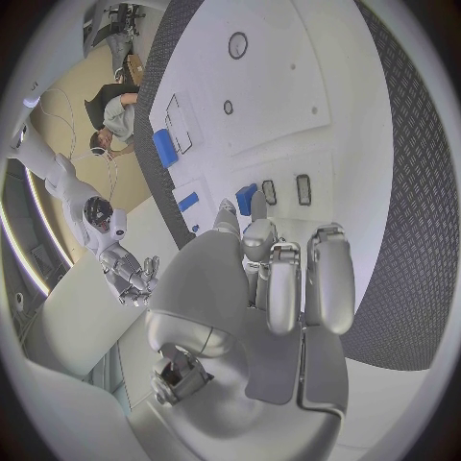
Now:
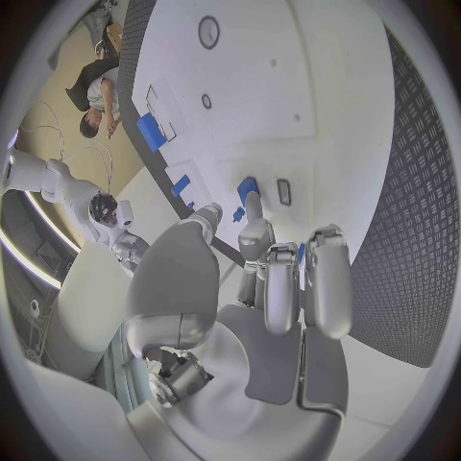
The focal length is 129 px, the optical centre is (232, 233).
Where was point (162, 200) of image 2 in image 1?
[163, 234]
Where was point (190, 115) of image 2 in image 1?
[208, 125]
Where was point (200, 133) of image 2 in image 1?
[216, 142]
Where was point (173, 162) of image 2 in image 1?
[182, 182]
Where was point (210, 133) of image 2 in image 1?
[228, 140]
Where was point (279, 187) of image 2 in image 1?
[298, 185]
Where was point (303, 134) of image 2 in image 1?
[321, 124]
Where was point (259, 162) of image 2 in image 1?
[278, 162]
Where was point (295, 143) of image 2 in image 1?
[313, 136]
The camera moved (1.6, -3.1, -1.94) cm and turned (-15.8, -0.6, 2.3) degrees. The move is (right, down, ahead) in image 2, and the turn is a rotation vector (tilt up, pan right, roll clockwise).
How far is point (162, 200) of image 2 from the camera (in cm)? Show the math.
Match in image 1: (163, 234)
Lens distortion: too large to triangulate
Estimated depth ≈ 140.8 cm
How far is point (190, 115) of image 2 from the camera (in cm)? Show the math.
Match in image 1: (208, 125)
Lens distortion: too large to triangulate
Estimated depth ≈ 12.8 cm
